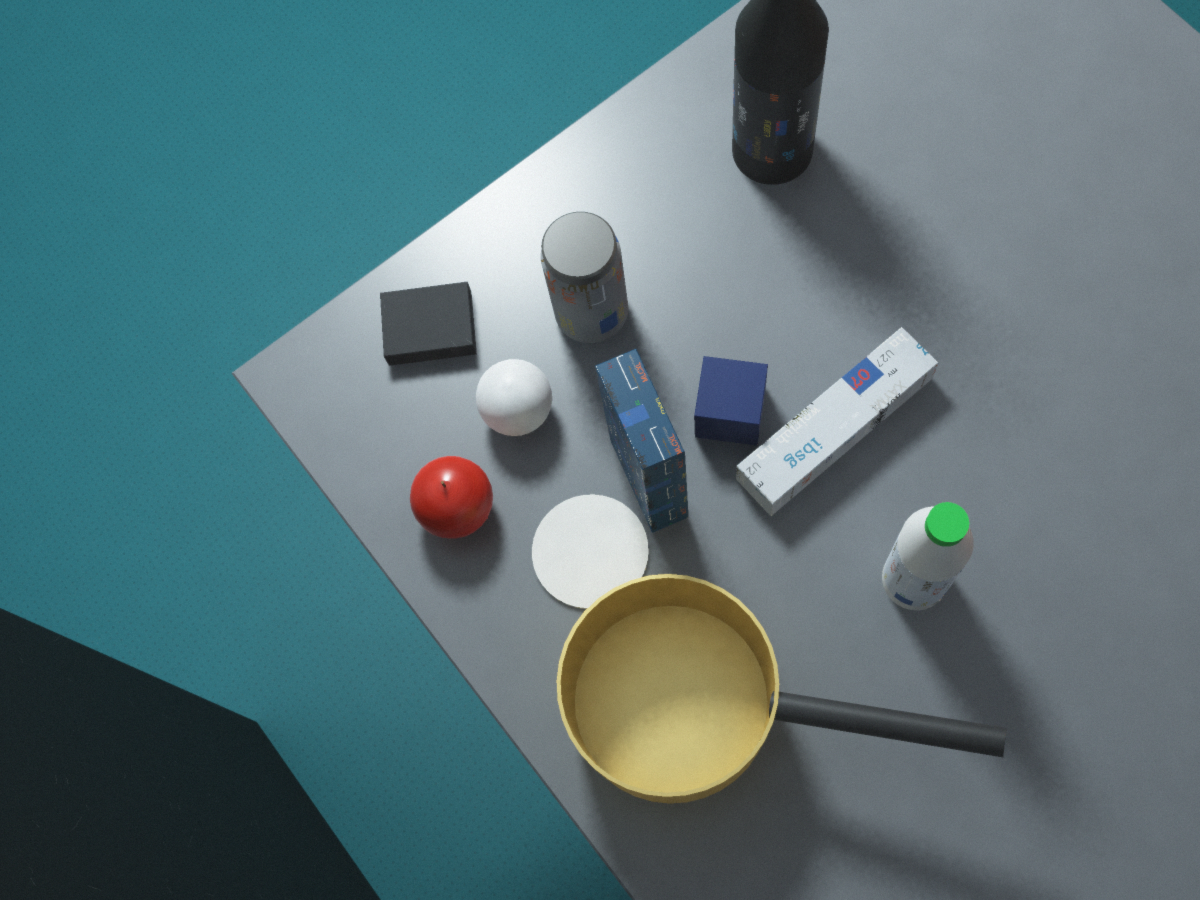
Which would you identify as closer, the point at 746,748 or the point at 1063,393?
the point at 746,748

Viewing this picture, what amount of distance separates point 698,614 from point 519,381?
248 millimetres

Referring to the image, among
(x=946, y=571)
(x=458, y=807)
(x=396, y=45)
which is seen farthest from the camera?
(x=396, y=45)

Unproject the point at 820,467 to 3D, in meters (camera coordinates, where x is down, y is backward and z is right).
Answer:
(0.015, -1.187, 0.187)

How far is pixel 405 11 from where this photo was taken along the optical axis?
99.35 inches

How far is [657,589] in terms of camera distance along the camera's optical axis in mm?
1126

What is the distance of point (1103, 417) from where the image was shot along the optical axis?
1208 millimetres

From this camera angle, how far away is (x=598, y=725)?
1.152m

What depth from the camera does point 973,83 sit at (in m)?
1.323

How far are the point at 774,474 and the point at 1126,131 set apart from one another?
1.574 ft

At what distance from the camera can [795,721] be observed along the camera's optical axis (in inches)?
41.58

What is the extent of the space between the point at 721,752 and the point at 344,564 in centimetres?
117.5

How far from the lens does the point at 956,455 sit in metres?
1.207

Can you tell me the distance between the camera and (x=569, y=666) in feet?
3.650

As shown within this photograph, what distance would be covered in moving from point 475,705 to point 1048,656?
1135mm

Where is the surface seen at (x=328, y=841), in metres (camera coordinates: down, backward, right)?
(0.556, -1.986, -0.386)

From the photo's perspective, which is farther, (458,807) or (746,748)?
(458,807)
